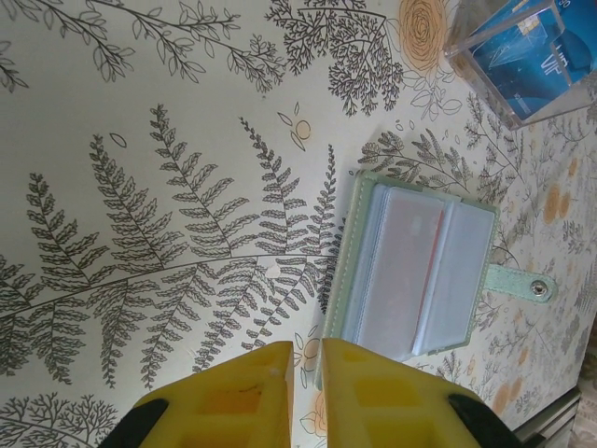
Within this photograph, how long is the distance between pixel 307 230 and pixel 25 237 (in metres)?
0.097

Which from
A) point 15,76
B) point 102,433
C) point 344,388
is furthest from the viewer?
point 102,433

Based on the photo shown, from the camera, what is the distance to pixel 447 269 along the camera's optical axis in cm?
22.5

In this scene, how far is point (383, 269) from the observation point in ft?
0.584

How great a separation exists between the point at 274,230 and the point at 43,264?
3.00 inches

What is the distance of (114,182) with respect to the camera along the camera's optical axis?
0.344 ft

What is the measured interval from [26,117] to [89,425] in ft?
0.305

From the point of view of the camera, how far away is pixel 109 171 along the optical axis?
0.340 feet

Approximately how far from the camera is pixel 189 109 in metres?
0.114

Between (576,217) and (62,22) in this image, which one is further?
(576,217)

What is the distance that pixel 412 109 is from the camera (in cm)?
18.5

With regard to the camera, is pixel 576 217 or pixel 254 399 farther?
pixel 576 217

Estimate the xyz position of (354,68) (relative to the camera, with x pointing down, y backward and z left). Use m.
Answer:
(-0.067, -0.155, -0.022)

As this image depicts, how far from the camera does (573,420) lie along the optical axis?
2.064 feet

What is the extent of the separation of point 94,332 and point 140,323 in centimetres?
1.3

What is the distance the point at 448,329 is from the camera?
0.241m

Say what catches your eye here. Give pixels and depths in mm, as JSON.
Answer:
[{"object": "pale grey-green card holder", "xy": [420, 271], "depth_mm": 201}]

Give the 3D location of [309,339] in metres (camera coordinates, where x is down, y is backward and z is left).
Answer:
(0.053, -0.169, -0.003)
